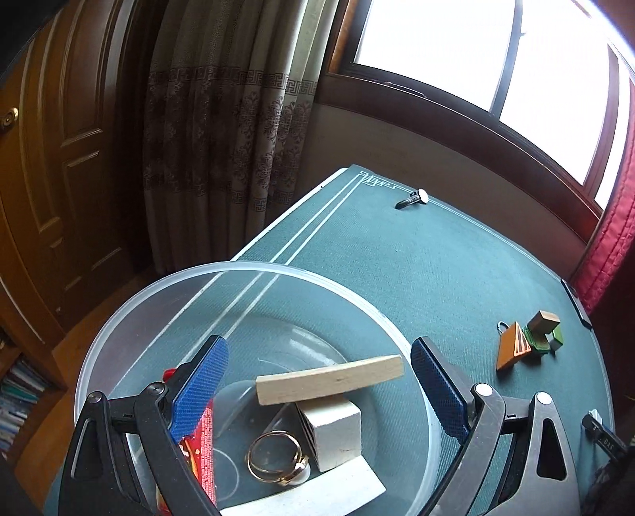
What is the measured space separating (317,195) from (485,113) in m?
0.67

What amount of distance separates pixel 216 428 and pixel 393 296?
19.9 cm

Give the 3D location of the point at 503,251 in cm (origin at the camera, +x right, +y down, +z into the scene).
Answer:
(39.1, -3.7, 40.4)

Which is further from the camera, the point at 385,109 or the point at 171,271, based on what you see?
the point at 171,271

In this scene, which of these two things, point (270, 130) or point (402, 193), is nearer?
point (402, 193)

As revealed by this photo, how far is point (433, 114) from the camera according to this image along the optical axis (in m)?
0.54

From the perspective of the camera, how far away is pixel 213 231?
0.88 metres

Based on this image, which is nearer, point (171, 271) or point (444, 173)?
point (444, 173)

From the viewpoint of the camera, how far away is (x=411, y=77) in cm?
56.8

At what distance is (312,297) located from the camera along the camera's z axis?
0.632ft

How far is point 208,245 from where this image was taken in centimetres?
90.2

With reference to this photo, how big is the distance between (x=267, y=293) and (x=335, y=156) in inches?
25.65

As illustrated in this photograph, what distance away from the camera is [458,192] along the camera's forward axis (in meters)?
0.62

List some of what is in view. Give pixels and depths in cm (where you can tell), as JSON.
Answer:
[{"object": "white block", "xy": [337, 431], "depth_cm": 11.4}, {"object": "clear plastic bowl", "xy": [246, 268]}, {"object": "curved wooden block", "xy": [330, 379], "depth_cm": 12.8}]

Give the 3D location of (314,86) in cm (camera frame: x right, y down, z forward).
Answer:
(-1.0, -56.0, 60.0)

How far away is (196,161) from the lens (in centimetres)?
67.2

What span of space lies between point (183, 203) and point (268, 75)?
1.751 feet

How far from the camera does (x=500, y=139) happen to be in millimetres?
481
